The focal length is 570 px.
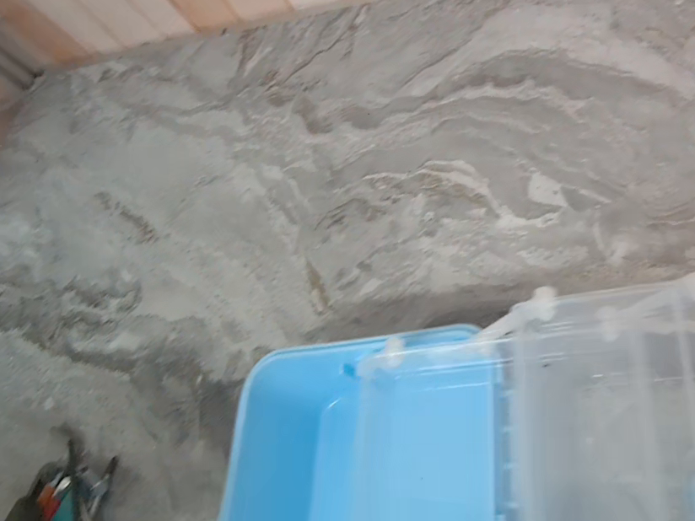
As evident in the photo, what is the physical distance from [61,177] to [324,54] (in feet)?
1.077

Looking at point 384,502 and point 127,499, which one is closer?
point 384,502

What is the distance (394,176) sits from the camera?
454 millimetres

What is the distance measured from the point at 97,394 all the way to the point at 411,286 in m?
0.285

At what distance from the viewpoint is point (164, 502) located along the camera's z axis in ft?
1.442

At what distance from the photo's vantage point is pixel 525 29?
1.462 feet

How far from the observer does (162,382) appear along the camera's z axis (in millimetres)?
492

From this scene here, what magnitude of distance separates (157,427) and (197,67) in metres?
0.365

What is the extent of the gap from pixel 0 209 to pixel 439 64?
1.746ft

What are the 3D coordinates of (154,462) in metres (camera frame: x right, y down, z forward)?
(-0.134, 0.140, 0.461)

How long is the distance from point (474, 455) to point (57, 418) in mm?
374

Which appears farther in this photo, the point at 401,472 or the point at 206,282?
the point at 206,282

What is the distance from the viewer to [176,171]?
0.603m

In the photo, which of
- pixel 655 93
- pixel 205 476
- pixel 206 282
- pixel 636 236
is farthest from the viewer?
pixel 206 282

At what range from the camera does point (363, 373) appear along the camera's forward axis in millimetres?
321

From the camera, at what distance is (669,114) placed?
1.139 feet

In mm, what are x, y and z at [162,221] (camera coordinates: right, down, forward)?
(-162, -34, 581)

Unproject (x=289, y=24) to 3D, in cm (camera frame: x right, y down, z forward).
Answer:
(-5.3, -22.7, 61.4)

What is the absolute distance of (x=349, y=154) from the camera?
49.1 cm

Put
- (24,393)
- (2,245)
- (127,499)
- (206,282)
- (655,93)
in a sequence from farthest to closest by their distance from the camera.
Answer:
(2,245) > (24,393) > (206,282) > (127,499) > (655,93)

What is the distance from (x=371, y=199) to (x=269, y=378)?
0.547 ft

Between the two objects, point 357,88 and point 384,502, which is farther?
point 357,88

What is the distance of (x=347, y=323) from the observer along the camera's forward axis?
1.376 feet
